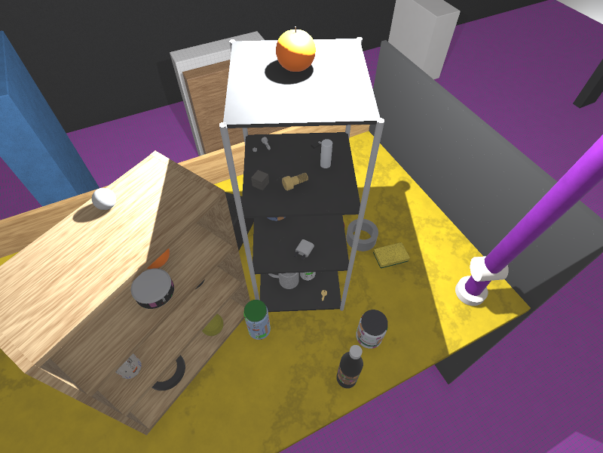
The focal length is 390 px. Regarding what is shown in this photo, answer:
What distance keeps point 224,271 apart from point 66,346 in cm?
42.7

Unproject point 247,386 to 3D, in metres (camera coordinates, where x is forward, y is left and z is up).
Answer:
(1.115, 0.155, -0.459)

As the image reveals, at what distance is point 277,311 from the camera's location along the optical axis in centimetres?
125.0

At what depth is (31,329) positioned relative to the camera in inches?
24.36

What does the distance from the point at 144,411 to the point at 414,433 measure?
52.48 inches

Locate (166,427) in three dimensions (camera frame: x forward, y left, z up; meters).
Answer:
(1.051, 0.367, -0.545)

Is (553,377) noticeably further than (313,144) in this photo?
Yes

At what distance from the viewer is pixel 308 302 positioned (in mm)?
1263

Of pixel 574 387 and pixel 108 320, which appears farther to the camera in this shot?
pixel 574 387

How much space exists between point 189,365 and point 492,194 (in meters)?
1.07

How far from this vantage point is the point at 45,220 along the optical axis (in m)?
1.34

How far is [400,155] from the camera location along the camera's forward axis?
1.62 metres

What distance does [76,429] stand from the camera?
1.05 meters

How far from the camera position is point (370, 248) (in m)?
1.39

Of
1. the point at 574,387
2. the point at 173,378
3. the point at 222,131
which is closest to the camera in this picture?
the point at 222,131

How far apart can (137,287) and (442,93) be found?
3.566 ft

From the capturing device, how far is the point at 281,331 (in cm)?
121.2

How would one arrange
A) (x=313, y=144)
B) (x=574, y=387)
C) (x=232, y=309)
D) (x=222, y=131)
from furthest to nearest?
(x=574, y=387), (x=232, y=309), (x=313, y=144), (x=222, y=131)

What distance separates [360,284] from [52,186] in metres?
1.55

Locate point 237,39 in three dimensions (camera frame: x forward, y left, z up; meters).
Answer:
(2.388, 0.393, 1.151)

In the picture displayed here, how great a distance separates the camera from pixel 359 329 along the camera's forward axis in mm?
1133

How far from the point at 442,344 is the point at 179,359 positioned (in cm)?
79.0
